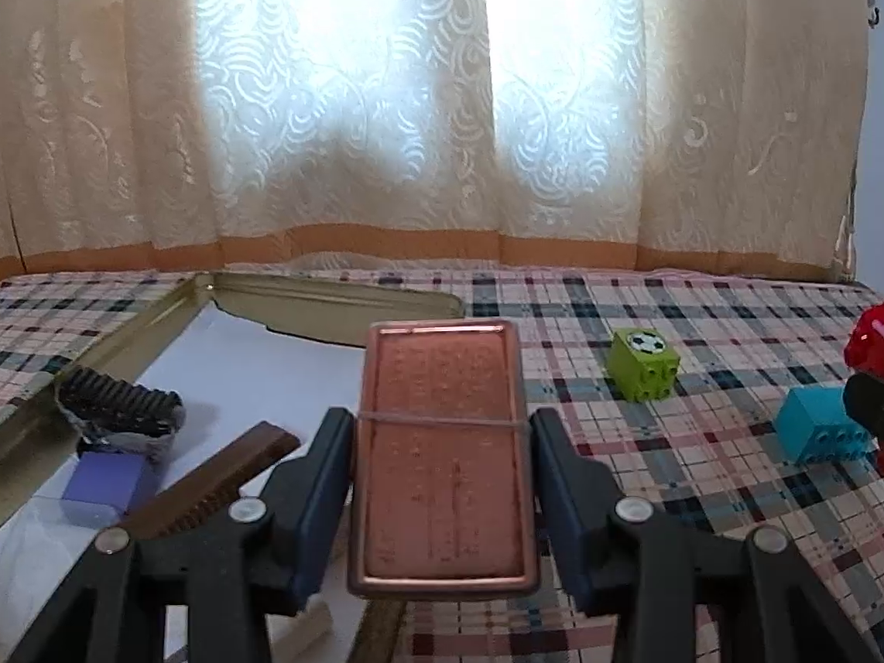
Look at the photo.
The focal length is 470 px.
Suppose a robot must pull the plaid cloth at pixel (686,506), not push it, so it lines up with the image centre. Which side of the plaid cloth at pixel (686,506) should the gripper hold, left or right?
left
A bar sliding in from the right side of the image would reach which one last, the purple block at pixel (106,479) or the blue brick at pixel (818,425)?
the purple block
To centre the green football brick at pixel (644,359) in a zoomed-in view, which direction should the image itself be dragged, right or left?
left
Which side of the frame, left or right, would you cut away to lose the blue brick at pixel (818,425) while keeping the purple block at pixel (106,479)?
right
